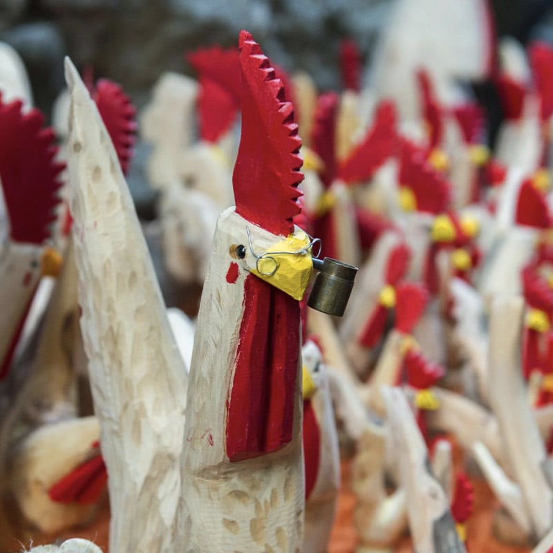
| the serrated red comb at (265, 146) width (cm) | 2.6 |
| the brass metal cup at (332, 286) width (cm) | 1.5 |
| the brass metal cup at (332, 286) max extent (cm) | 2.2 |
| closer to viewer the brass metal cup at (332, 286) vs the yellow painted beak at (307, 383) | brass metal cup |
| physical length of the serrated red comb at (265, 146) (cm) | 8.2 |
